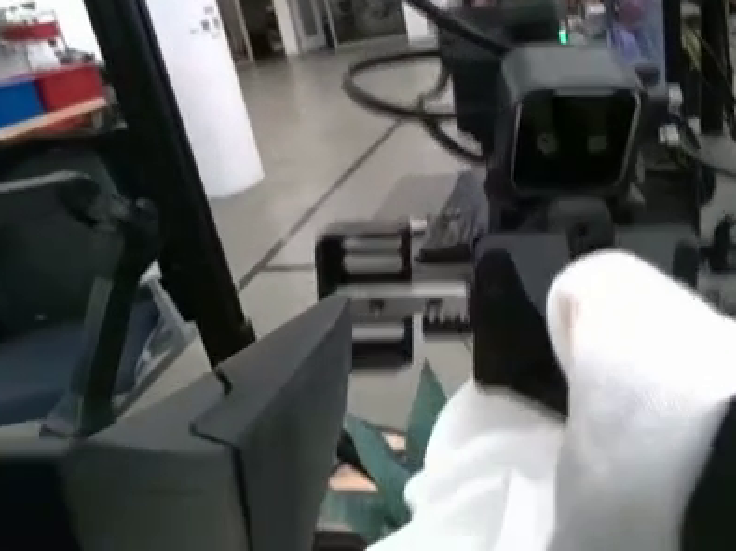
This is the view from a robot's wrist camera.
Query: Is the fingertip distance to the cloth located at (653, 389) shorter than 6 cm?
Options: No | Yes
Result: Yes
